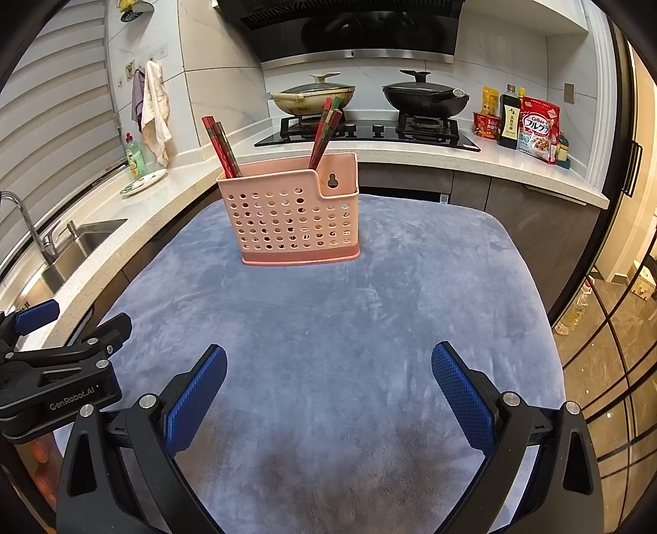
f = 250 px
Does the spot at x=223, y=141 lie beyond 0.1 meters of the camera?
yes
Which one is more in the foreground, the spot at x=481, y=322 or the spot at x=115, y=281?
the spot at x=481, y=322
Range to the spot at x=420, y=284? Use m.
about 0.335 meters
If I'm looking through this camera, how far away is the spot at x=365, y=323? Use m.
about 0.296 meters
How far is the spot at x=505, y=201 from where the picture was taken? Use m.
about 0.625 meters
